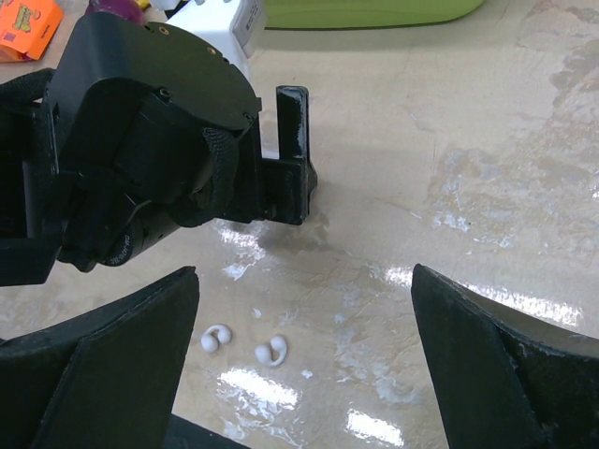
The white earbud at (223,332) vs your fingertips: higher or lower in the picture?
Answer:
lower
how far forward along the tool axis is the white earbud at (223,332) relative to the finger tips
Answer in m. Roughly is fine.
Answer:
0.06 m
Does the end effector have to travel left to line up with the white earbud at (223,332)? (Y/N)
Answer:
Y
